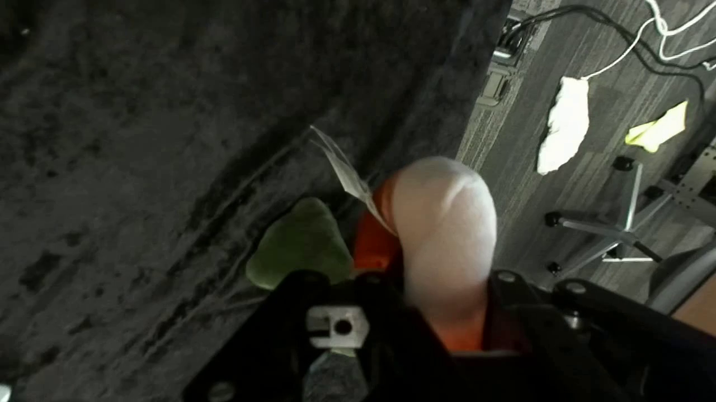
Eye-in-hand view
1. Say the depth of the toy @ (450, 224).
126 millimetres
2. depth from camera for the surface at (330, 307)
110 millimetres
3. Say the depth of the surface at (123, 315).
287 millimetres
4. So how far is the surface at (330, 307) from the surface at (165, 164)?
175 millimetres
5. How far away from the viewer does the surface at (151, 34) sit?
200 millimetres
6. How far away from the viewer does the surface at (165, 164) sit?
239 millimetres
7. distance from the surface at (123, 315) to the toy @ (450, 224)?
261 millimetres
8. distance from camera to the surface at (530, 234)?
1824 millimetres
